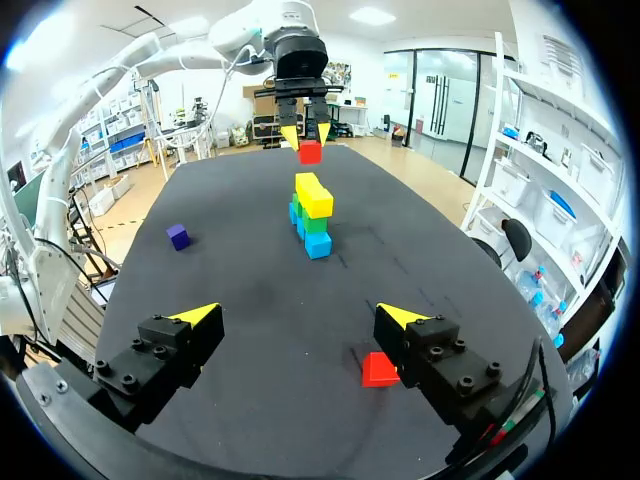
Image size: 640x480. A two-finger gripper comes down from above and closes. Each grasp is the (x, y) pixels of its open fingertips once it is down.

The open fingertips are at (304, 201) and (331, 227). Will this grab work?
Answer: No

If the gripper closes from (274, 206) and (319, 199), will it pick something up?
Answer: No

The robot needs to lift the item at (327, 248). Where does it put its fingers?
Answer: [[293, 217], [338, 208]]

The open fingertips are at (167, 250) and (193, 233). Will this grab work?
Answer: Yes

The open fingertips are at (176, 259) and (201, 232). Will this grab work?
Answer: No

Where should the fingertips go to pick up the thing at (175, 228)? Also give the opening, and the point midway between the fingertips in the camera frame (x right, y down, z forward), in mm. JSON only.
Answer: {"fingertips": [[162, 250], [197, 231]], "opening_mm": 75, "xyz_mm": [-222, 12, 322]}

